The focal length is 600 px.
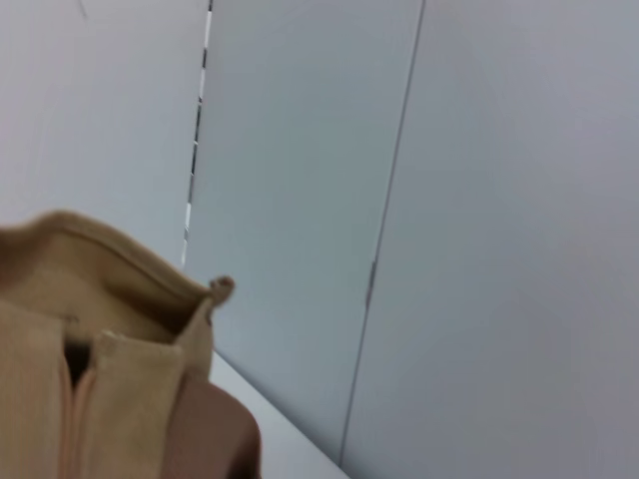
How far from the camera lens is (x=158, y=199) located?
851mm

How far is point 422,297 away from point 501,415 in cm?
11.8

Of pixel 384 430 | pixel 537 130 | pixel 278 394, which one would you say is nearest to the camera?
pixel 537 130

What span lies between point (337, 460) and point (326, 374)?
0.09m

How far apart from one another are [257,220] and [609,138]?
0.47m

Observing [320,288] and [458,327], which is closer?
[458,327]

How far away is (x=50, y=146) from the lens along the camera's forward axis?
759 mm

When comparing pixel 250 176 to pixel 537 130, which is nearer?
pixel 537 130

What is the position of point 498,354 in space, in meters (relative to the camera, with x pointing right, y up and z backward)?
(0.134, -0.089, -0.472)

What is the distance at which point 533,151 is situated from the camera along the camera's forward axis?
43.9 centimetres

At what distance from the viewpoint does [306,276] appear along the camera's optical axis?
0.69 m

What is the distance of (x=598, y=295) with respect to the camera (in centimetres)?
40.6

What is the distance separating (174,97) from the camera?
0.82m

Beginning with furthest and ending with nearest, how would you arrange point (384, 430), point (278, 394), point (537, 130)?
point (278, 394), point (384, 430), point (537, 130)

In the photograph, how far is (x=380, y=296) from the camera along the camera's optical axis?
58.6 centimetres

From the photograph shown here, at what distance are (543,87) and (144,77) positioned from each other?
1.779 feet

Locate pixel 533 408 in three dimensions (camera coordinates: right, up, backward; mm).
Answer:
(153, -124, -450)

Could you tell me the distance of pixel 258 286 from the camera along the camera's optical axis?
780 mm

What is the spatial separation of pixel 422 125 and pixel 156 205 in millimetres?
459

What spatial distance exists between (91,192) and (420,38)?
488mm

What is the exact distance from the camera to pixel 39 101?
2.416 ft

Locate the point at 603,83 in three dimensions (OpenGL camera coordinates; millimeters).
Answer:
(180, 102, -396)

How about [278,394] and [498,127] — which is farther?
[278,394]
